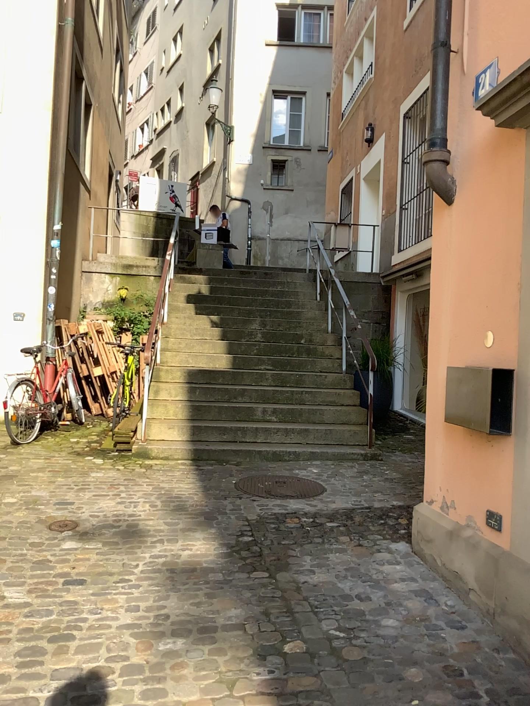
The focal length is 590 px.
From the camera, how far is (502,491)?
2.57 m

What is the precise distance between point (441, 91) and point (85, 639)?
128 inches

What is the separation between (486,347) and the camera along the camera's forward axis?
2781 millimetres

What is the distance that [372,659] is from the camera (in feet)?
7.45

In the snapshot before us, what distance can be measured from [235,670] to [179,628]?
361 mm

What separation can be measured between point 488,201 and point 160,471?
3.28m

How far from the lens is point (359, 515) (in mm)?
3883

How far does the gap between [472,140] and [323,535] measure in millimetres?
2350

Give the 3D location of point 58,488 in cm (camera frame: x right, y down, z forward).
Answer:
(-153, 101, 432)

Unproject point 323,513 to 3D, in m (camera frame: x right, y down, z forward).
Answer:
(0.38, 1.09, 3.94)

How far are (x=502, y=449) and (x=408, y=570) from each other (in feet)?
3.00

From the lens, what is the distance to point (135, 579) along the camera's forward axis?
2.87 metres

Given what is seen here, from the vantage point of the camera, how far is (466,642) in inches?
94.3

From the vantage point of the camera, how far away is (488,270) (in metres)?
2.78

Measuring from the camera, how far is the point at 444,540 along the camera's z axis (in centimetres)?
297

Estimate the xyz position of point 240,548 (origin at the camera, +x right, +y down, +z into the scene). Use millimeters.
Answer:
(-146, 1116, 3303)

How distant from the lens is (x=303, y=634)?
2.43 meters
